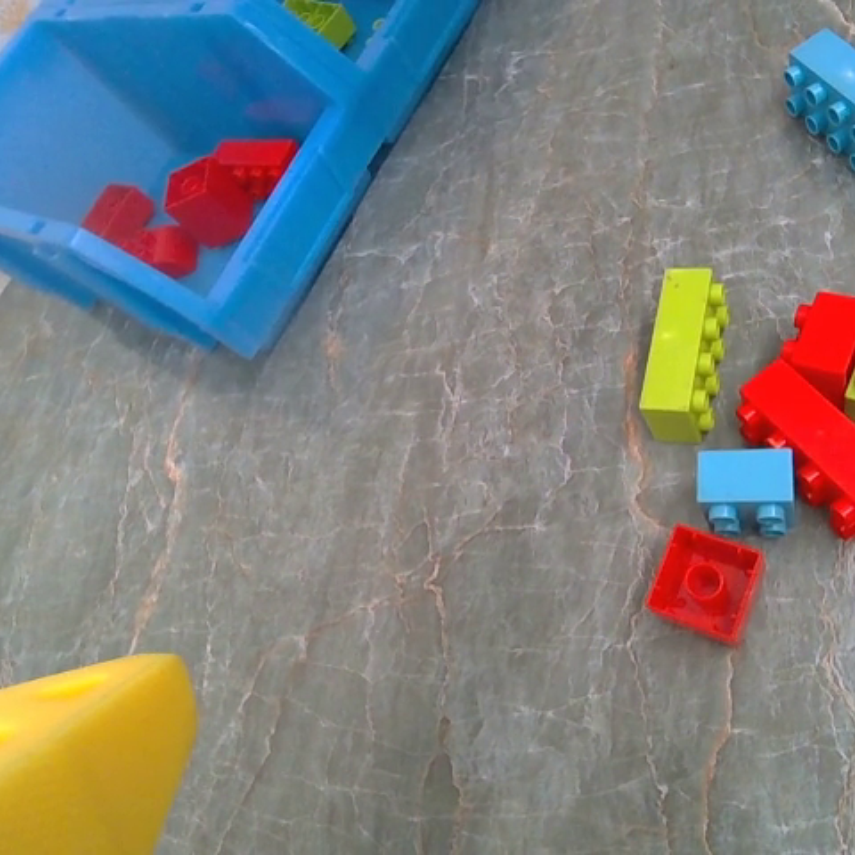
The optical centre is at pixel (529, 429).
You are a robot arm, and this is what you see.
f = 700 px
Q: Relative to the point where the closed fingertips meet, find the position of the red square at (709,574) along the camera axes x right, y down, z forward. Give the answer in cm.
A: (6.2, 1.6, 15.1)
